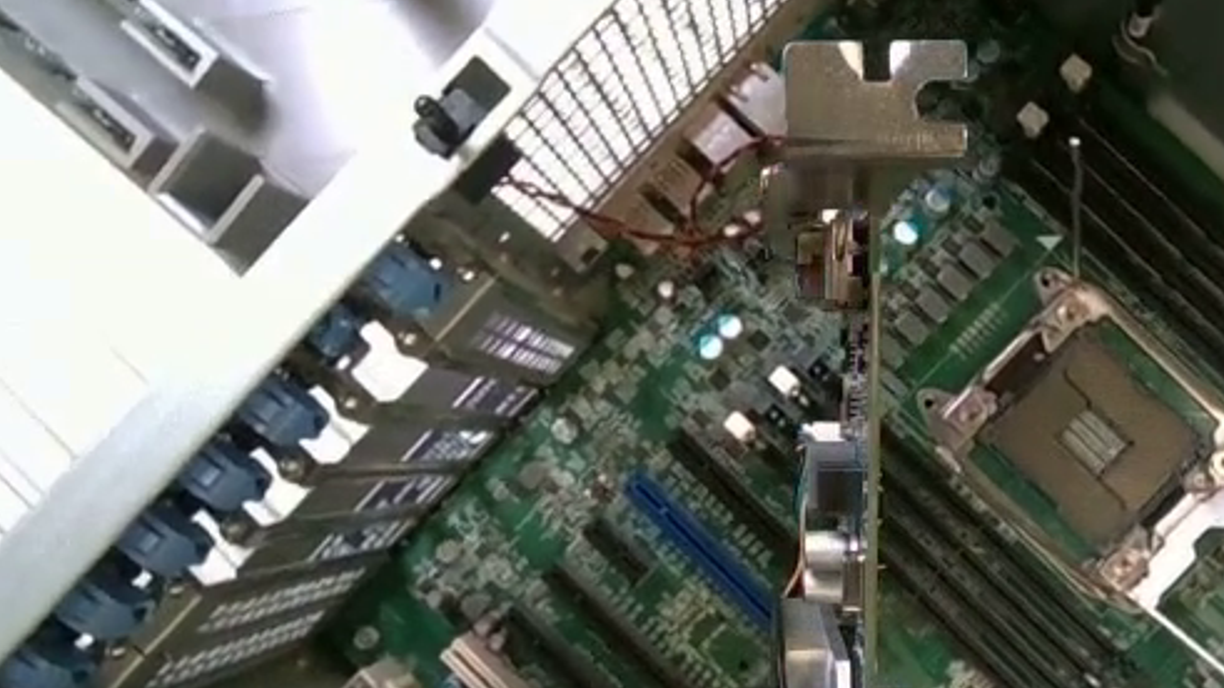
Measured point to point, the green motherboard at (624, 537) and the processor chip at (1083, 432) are 15.6 centimetres apart.
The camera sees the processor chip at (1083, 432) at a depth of 32.0 centimetres.
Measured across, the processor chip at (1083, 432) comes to 5.8 centimetres.
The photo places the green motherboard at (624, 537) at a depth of 33.3 centimetres.
